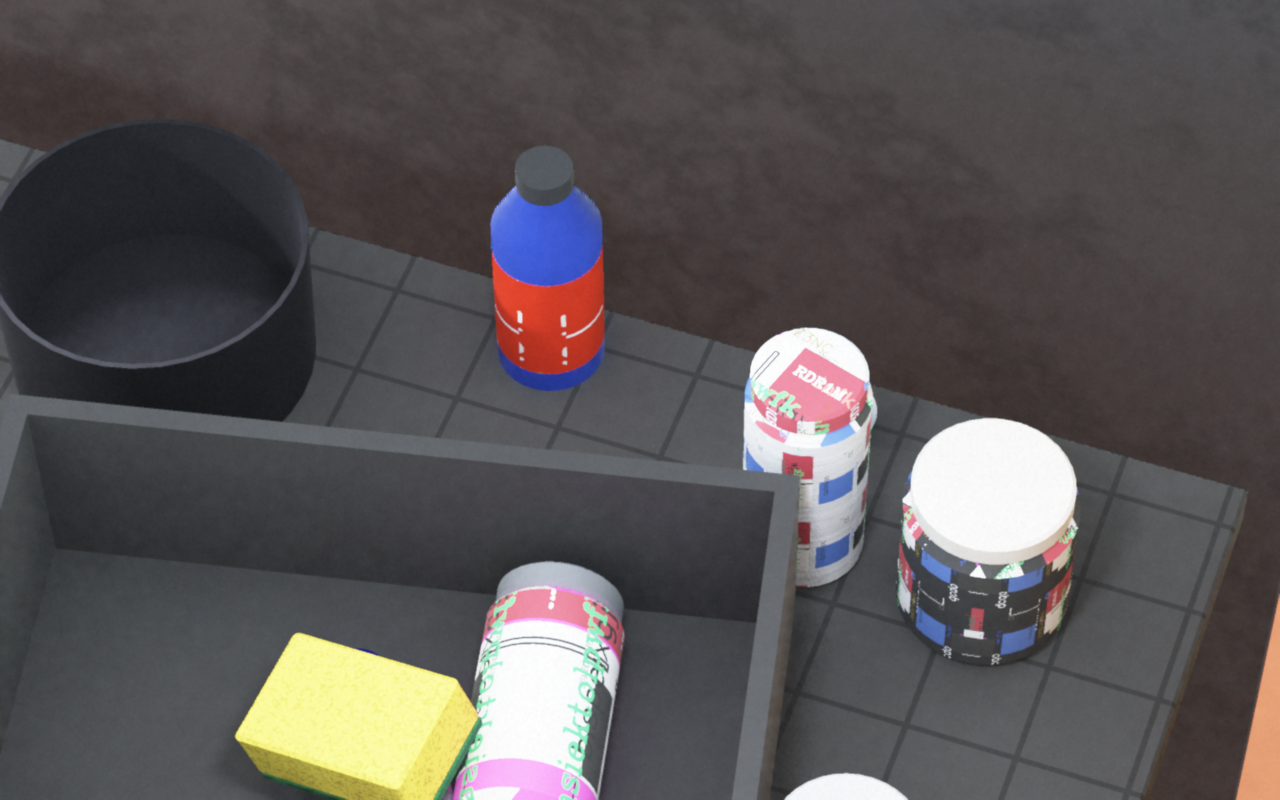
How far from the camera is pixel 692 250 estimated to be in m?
2.455

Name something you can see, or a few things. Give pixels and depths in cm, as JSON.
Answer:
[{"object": "pot", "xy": [158, 273], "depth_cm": 222.9}]

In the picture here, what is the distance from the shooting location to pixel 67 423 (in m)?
2.027

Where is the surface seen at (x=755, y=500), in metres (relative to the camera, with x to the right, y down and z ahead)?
(0.057, 0.050, 2.001)

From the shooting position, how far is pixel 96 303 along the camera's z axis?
221.6cm

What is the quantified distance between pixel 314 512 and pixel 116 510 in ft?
0.349

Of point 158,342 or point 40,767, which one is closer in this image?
point 40,767

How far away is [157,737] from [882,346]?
60.6 centimetres

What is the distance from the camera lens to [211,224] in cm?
223.4

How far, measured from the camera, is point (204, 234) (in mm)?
2243

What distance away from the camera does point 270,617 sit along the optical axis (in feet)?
6.861

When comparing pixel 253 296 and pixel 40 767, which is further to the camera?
pixel 253 296

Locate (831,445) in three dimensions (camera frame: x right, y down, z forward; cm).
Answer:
(9.5, 2.3, 200.2)

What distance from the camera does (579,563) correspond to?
2.065m

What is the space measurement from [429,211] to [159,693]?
1.772 ft

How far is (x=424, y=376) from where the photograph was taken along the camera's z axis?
2189mm

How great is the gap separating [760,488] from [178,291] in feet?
1.313
